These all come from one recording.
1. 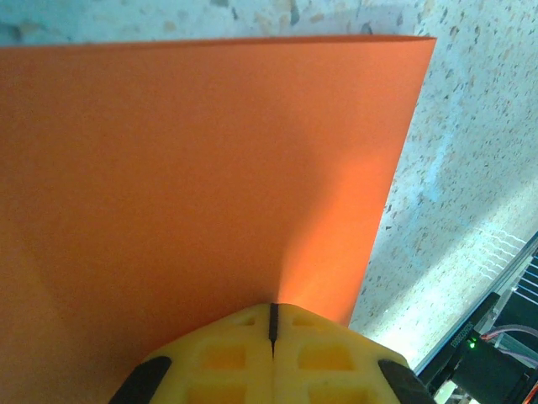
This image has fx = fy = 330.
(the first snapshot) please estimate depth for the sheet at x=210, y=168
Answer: Approx. 5.8 centimetres
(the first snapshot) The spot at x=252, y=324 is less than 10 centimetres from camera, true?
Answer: Yes
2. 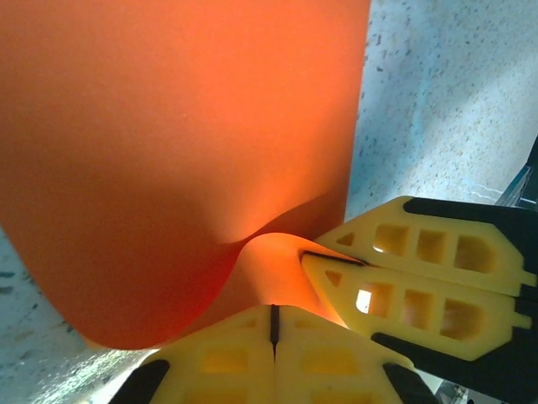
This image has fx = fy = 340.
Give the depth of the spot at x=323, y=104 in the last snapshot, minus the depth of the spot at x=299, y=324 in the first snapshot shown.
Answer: 2.7 centimetres
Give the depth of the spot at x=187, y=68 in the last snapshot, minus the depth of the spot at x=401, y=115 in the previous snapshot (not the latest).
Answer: -2.1 centimetres
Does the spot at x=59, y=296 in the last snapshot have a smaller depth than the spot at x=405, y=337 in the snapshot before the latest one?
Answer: Yes
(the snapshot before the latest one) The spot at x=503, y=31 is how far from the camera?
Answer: Approx. 11.1 centimetres
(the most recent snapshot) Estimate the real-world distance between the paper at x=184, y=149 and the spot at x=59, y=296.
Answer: Approx. 3.9 centimetres
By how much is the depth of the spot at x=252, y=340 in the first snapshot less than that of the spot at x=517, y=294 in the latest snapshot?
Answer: 2.0 centimetres
